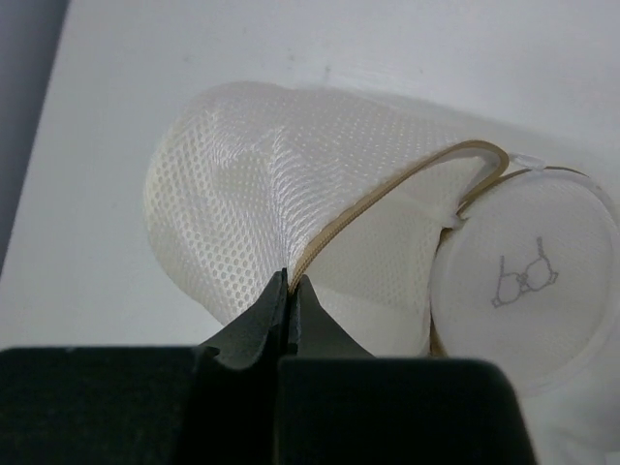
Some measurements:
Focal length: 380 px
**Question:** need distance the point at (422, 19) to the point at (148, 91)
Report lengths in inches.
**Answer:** Approx. 10.6 in

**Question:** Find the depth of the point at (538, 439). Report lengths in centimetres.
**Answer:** Approx. 29.7 cm

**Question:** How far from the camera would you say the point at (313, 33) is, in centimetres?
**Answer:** Approx. 34.1 cm

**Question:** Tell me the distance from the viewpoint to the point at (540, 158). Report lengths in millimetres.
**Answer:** Approx. 296 mm

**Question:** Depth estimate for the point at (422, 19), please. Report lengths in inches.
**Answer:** Approx. 12.5 in

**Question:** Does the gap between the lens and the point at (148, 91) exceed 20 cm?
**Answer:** Yes

